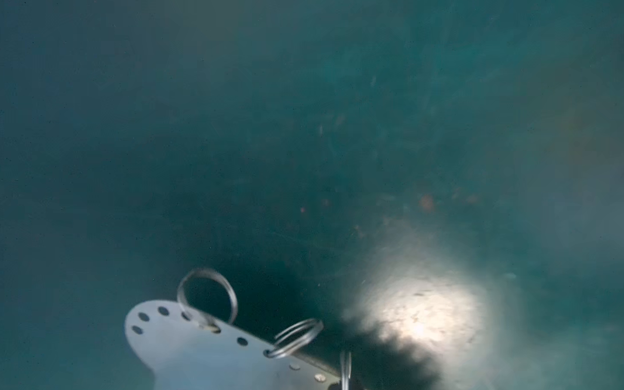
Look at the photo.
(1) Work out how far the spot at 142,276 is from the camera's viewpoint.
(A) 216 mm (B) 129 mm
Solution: B
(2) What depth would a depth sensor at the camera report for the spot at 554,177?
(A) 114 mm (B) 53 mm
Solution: A
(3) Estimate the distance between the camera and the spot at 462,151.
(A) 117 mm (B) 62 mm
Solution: A
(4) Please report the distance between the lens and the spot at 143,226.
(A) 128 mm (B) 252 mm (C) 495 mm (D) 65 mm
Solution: A
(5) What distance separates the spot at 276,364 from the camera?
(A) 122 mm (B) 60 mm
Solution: A
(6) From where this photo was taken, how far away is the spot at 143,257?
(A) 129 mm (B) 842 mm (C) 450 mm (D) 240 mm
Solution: A
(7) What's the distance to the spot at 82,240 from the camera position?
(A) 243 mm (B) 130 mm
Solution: B
